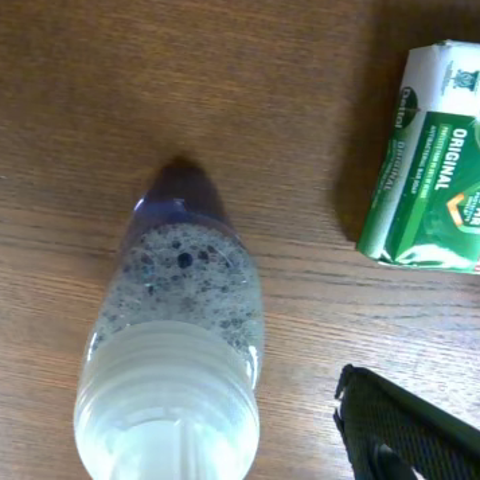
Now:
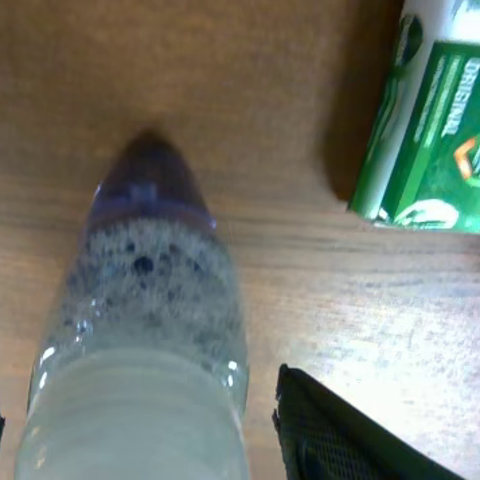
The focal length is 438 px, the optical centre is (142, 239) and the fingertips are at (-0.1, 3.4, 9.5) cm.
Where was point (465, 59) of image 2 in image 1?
[454, 127]
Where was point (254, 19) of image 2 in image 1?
[275, 86]
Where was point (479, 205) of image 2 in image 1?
[471, 248]
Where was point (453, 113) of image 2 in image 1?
[445, 170]
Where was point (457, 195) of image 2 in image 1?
[451, 240]
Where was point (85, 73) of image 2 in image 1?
[130, 127]
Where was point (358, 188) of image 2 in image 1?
[364, 231]
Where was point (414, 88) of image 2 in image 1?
[411, 147]
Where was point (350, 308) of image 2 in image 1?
[359, 337]
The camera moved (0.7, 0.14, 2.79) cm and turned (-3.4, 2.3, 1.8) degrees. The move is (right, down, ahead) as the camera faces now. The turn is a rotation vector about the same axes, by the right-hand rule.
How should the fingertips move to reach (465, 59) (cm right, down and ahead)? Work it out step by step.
In image 1: (454, 127)
Lens distortion: small
With the camera's turn undone = (454, 127) rotated by (3.4, -2.3, -1.8) degrees = (429, 93)
Parallax in x = 429 − 465 = -36 px
Pixels from centre = 429 − 142 = 287 px
Depth = (focal length × move right − pixels from centre × move ahead) / parallax = (438 × 0.7 − 287 × 2.79) / (-36) = (306.6 − 800.73) / (-36) = -494.13 / (-36) = 13.7 cm
Right of the camera ≈ 10.3 cm
Down from the camera ≈ -5.7 cm
Offset = (right, down, depth) − fingertips = (10.3, -5.7, 13.7) − (-0.1, 3.4, 9.5) = (10.4, -9.1, 4.2) cm
Between the fingers? no
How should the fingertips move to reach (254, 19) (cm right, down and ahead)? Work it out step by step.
In image 1: (275, 86)
Lens distortion: small
With the camera's turn undone = (275, 86) rotated by (3.4, -2.3, -1.8) degrees = (254, 54)
Parallax in y = 54 − 19 = 35 px
Pixels from centre = 54 − 239 = -185 px
Depth = (focal length × move down − pixels from centre × move ahead) / parallax = (438 × 0.14 − (-185) × 2.79) / 35 = (61.32 − (-516.15)) / 35 = 577.47 / 35 = 16.5 cm
Right of the camera = (x − centre x) × depth / focal length = (254 − 142) × 16.5 / 438 = 4.2 cm
Down from the camera = (y − centre y) × depth / focal length = (19 − 239) × 16.5 / 438 = -8.3 cm
Offset = (right, down, depth) − fingertips = (4.2, -8.3, 16.5) − (-0.1, 3.4, 9.5) = (4.3, -11.7, 7.0) cm
Between the fingers? no
